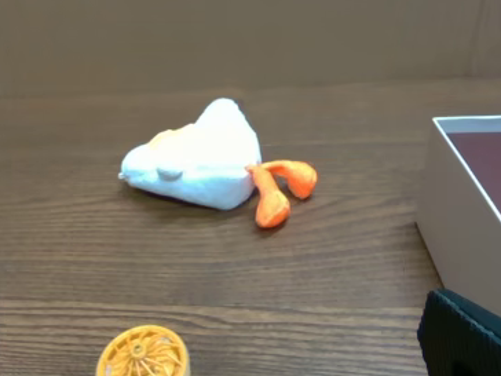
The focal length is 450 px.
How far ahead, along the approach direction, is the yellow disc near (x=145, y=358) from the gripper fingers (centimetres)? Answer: Around 9.8 centimetres.
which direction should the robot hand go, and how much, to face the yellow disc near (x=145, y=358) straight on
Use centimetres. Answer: Left 3.3 centimetres, down 14.1 centimetres.
